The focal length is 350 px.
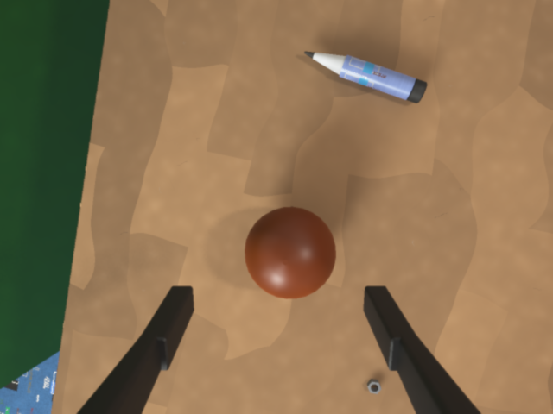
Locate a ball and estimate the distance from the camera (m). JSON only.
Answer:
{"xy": [290, 253], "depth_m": 0.227}

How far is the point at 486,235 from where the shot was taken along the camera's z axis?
0.27 meters

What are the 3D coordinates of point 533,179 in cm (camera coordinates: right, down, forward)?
(19.3, -2.0, 26.6)

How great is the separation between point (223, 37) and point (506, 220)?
265 millimetres

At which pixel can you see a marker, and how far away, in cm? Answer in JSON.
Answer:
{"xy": [373, 76], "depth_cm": 26.1}

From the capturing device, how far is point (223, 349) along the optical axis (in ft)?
1.01

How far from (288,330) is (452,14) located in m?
0.28

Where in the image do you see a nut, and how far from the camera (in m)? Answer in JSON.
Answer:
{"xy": [377, 388], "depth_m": 0.291}

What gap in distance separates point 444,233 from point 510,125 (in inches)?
3.68

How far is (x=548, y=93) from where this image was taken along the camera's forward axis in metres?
0.26

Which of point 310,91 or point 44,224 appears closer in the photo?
point 310,91

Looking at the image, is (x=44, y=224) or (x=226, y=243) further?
(x=44, y=224)

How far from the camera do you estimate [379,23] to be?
10.72 inches

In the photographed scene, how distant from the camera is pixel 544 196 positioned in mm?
266

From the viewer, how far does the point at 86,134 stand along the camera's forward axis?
0.78 m

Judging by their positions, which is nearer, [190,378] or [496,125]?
[496,125]

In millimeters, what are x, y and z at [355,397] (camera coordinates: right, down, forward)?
(66, 159, 296)

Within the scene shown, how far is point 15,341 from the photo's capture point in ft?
2.28

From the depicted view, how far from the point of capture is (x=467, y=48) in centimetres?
26.6

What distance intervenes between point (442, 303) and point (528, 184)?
111 millimetres
